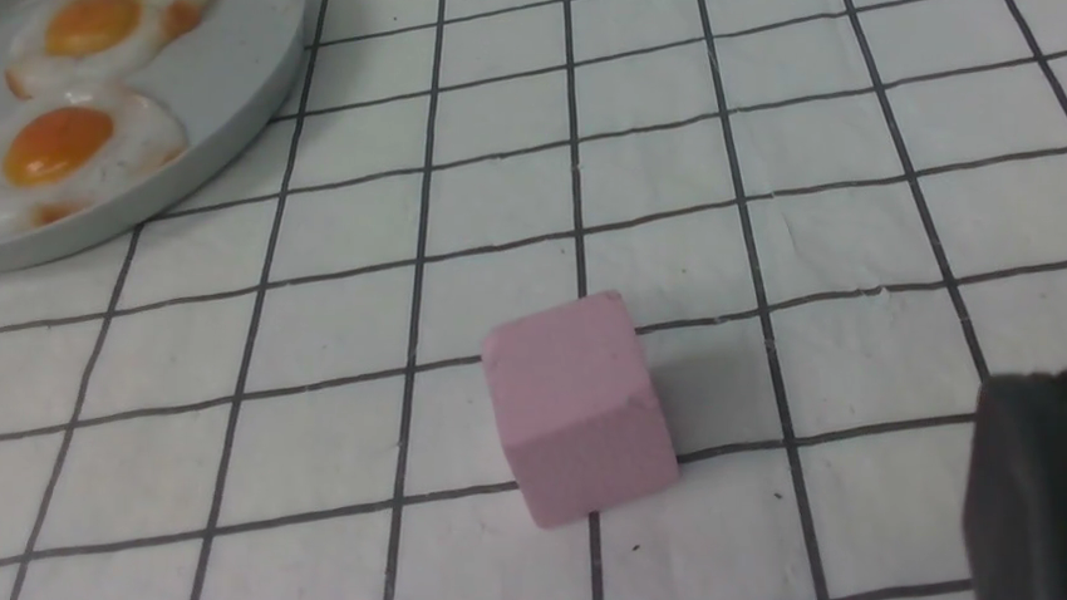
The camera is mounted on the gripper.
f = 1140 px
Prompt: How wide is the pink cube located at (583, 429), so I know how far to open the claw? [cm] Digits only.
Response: 3.4

